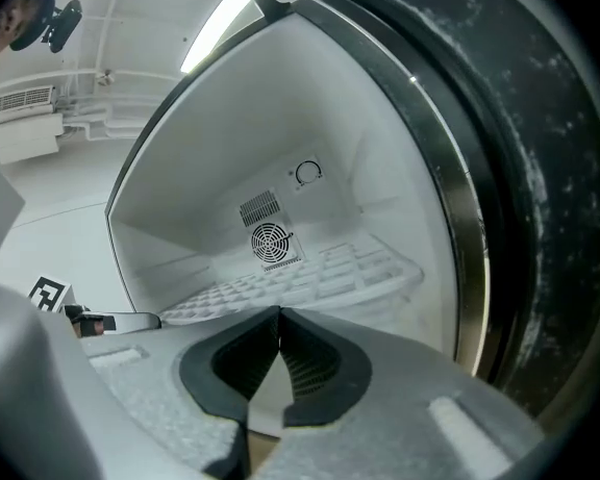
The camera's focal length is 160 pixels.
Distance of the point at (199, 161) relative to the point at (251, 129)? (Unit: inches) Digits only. 3.3
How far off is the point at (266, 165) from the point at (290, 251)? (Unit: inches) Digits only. 6.8
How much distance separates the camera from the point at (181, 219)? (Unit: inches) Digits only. 11.7
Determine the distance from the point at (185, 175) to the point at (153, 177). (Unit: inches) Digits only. 1.8
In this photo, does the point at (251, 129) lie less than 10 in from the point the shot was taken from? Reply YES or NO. YES.
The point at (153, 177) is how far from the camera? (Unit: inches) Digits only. 5.8
